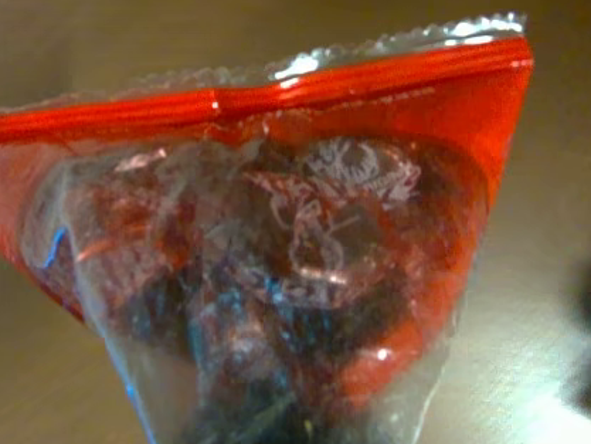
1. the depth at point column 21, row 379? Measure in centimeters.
23.0 cm
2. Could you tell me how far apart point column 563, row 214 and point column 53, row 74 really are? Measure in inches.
11.7 in
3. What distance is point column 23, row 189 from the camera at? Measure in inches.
9.2 in
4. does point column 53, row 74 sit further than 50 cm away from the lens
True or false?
false
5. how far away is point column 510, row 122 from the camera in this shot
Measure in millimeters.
269 mm
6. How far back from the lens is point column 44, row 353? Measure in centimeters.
23.3 cm
